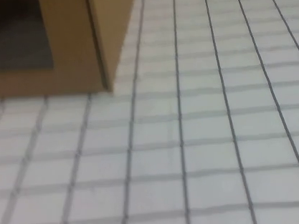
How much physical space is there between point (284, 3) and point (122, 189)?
0.400m

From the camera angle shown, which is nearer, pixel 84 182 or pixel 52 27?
pixel 84 182

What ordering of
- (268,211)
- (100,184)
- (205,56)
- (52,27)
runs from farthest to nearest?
(205,56) > (52,27) > (100,184) > (268,211)

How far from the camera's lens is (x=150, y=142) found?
402 mm

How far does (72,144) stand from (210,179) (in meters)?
0.139

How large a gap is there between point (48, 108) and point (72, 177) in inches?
4.51

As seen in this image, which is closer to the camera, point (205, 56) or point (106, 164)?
point (106, 164)

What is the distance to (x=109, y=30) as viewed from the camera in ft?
1.572

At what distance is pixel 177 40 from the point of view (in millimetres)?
560

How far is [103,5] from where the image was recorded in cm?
45.6

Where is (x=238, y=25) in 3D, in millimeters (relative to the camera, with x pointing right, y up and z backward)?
(119, 117, -576)

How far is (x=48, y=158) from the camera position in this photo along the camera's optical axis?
15.87 inches

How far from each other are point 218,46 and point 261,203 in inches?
10.12

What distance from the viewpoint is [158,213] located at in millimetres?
332

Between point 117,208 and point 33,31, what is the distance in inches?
7.89

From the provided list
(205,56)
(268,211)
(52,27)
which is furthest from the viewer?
(205,56)

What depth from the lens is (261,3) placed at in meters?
0.625

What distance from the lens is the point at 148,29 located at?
596mm

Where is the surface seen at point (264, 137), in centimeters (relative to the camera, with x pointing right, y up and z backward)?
(10.3, -2.3, -38.6)

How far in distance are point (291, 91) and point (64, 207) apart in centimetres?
25.0

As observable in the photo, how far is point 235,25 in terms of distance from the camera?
0.575m

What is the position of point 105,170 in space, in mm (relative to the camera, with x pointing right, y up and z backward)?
(-39, -51, -380)

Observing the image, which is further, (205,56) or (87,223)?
(205,56)
